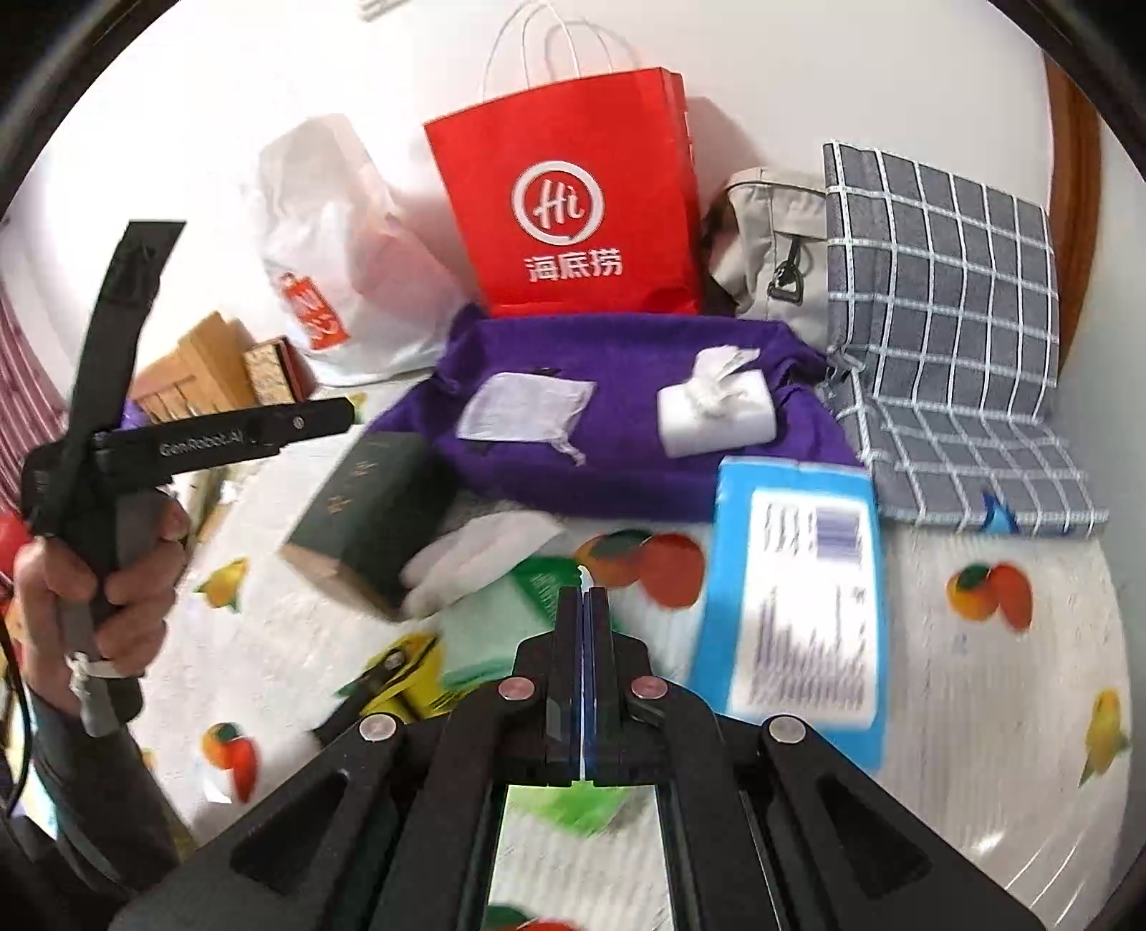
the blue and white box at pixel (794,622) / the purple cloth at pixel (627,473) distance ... 5.5 inches
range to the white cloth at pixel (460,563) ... 9.5 inches
